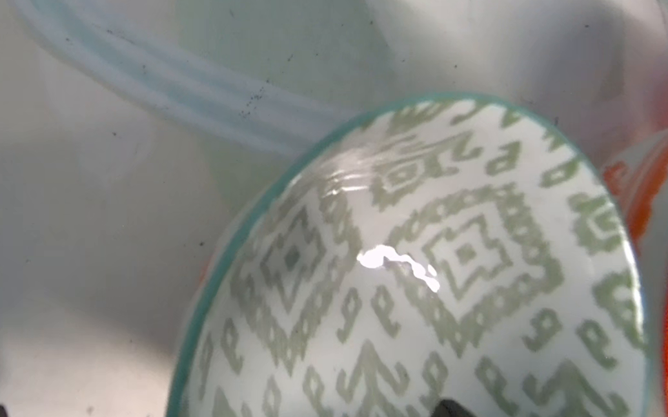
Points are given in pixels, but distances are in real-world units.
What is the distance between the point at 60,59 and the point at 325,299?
9.4cm

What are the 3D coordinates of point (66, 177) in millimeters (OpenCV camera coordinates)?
(-69, -7, 99)

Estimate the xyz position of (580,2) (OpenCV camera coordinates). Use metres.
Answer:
(0.096, -0.080, 0.204)

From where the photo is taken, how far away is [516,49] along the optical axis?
0.609ft

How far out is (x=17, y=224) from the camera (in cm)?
9.4

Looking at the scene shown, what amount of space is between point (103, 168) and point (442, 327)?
10.3 centimetres

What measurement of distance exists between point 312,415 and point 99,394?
2.27 inches

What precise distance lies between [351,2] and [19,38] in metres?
0.101

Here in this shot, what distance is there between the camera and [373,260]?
0.438ft

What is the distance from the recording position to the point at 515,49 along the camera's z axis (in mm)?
186

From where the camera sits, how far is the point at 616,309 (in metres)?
0.124

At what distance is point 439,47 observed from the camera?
165mm

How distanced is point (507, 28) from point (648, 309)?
0.101 metres

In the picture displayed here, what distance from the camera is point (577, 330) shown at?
129 millimetres

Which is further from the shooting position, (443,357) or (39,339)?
(443,357)

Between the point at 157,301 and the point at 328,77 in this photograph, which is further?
the point at 328,77

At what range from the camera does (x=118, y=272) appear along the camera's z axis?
0.359 feet

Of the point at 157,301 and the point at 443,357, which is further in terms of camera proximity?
the point at 443,357

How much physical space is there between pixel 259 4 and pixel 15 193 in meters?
0.085

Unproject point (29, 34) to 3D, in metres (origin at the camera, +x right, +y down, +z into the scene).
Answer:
(-0.075, -0.041, 0.090)

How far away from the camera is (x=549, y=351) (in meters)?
0.132

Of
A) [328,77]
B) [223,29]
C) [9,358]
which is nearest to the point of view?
[9,358]

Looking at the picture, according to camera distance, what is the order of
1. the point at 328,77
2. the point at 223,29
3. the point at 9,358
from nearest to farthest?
1. the point at 9,358
2. the point at 223,29
3. the point at 328,77
